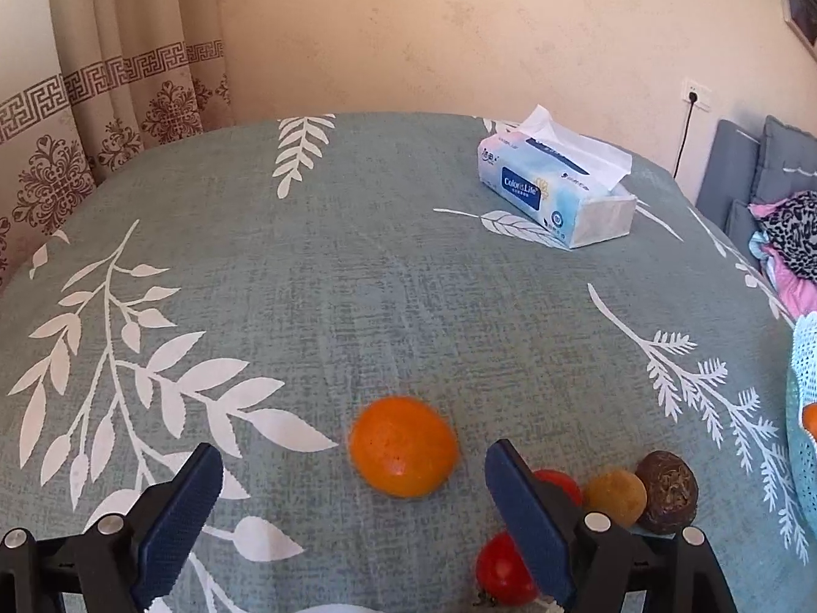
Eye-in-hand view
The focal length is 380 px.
How wide does the orange near [403, 448] measure?
[a] 2 cm
[b] 7 cm
[c] 13 cm
[d] 4 cm
Answer: d
Measure the dark brown wrinkled fruit near [661, 476] to the tiny red fruit near [505, 578], straight line.
[a] 31 cm
[b] 17 cm
[c] 9 cm
Answer: c
